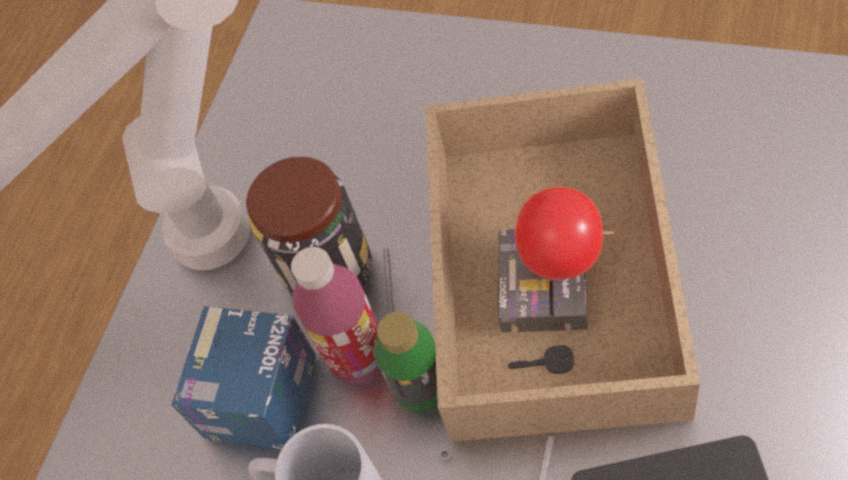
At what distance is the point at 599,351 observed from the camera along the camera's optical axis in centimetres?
88.2

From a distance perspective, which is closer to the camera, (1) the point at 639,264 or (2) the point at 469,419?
(2) the point at 469,419

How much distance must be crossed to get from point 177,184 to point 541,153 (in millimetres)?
346

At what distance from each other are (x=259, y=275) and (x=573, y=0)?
1274mm

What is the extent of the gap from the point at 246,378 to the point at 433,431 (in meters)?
0.164

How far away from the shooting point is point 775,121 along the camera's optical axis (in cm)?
97.7

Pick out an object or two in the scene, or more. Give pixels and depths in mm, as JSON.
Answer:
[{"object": "jar", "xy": [305, 217], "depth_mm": 849}, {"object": "bottle", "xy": [407, 360], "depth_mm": 813}]

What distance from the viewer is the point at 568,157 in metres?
0.990

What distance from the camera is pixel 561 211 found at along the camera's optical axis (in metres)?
0.834

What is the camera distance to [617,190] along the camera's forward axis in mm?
962

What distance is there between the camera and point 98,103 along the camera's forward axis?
2122 mm

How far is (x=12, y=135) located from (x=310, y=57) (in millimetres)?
377

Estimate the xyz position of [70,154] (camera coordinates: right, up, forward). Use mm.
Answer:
(-708, 171, 2062)

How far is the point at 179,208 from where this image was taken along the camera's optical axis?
0.912 metres

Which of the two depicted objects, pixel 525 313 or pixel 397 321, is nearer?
pixel 397 321

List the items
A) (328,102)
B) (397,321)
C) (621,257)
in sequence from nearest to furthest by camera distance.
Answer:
(397,321)
(621,257)
(328,102)

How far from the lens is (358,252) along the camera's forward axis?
0.917 m

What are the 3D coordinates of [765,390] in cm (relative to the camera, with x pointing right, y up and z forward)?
(28.0, -12.3, 84.4)
